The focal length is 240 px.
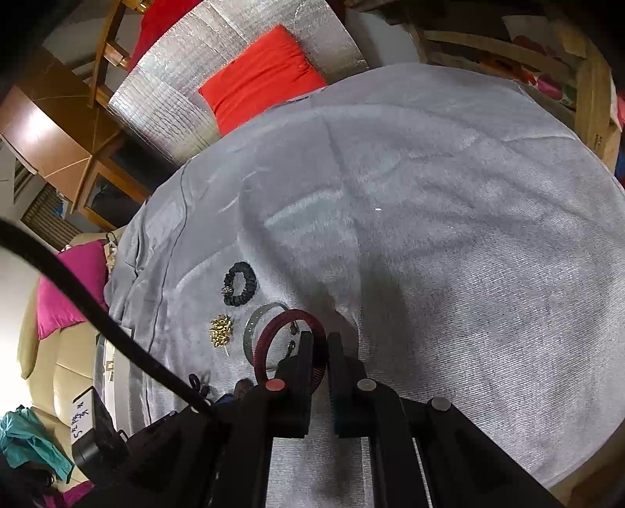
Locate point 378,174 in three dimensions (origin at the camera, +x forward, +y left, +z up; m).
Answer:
(0.241, -0.069, 0.110)

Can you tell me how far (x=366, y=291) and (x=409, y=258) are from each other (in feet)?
0.140

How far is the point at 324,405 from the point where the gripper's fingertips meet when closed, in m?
0.064

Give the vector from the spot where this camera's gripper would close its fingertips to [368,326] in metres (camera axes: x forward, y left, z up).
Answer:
(0.039, -0.037, -0.001)

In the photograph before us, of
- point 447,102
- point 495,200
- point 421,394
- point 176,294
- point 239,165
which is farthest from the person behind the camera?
point 239,165

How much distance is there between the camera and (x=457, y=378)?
11.8 cm

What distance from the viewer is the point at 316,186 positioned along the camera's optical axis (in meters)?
0.281

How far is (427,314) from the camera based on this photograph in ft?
0.486

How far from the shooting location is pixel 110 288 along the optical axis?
0.623 metres

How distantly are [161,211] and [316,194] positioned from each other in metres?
0.599

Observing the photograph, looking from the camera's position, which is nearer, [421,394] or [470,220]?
[421,394]

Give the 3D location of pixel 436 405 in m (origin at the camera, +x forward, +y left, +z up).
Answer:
(0.065, -0.041, -0.044)

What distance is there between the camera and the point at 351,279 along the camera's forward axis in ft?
0.647

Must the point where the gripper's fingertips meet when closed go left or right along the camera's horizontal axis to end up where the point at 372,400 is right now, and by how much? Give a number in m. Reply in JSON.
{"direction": "right", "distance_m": 0.018}

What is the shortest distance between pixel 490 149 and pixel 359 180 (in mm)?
155

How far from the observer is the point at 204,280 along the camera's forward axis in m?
0.328

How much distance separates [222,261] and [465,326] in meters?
0.299

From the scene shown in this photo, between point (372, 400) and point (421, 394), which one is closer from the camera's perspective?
point (372, 400)

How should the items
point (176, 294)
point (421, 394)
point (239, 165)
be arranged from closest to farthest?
point (421, 394) < point (176, 294) < point (239, 165)

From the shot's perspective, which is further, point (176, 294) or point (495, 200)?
point (176, 294)

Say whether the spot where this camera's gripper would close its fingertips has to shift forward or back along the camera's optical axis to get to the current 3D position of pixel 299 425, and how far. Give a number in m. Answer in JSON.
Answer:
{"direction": "back", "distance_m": 0.063}

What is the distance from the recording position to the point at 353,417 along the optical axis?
6.8 cm

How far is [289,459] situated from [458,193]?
0.266 meters

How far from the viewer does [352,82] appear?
447 mm

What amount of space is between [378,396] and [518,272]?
0.130 metres

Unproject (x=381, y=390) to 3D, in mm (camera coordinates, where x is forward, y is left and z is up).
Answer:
(76, -23, -41)

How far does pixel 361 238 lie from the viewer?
0.213 meters
